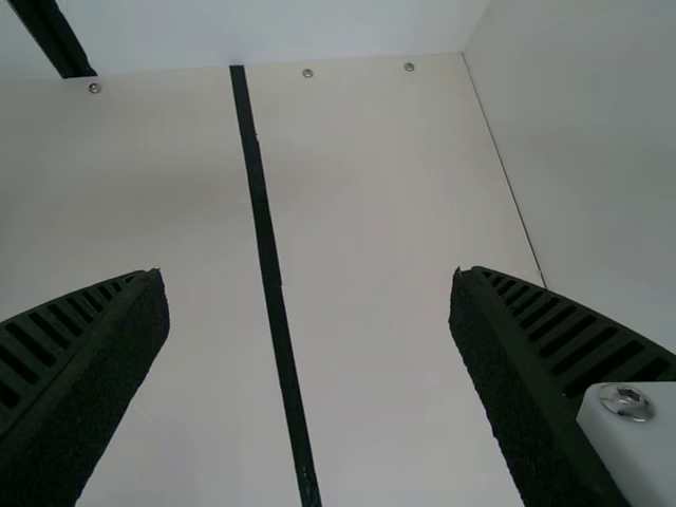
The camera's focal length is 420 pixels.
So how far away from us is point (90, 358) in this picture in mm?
78 millimeters
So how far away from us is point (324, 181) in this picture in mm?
487 millimeters
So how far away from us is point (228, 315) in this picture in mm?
423 millimeters
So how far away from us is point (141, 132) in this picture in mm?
475 millimeters
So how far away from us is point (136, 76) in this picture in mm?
498 millimeters
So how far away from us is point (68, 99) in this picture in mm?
476 millimeters
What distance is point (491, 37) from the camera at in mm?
515 millimeters
